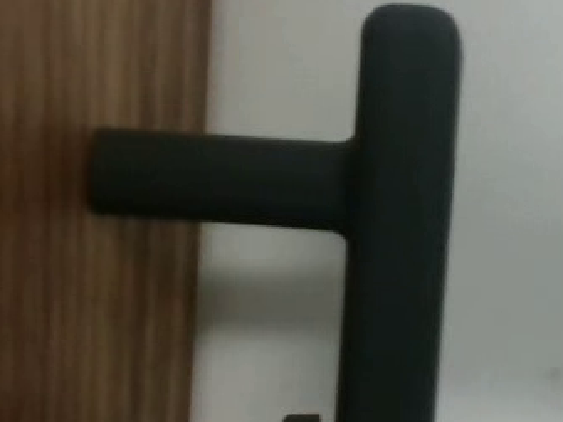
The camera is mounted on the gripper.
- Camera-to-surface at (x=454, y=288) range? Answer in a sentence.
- The surface at (x=454, y=288) has a depth from the camera of 224 millimetres.
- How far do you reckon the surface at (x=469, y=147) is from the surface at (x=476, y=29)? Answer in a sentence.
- The surface at (x=469, y=147) and the surface at (x=476, y=29) are 25 millimetres apart.
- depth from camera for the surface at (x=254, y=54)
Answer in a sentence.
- The distance between the lens and the surface at (x=254, y=54) is 232 millimetres.
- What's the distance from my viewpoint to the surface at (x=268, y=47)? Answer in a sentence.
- The range from the camera to the surface at (x=268, y=47) is 231 millimetres.
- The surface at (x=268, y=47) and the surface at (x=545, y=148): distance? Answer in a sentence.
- Taking depth into account, the surface at (x=268, y=47) and the surface at (x=545, y=148) are 66 millimetres apart.
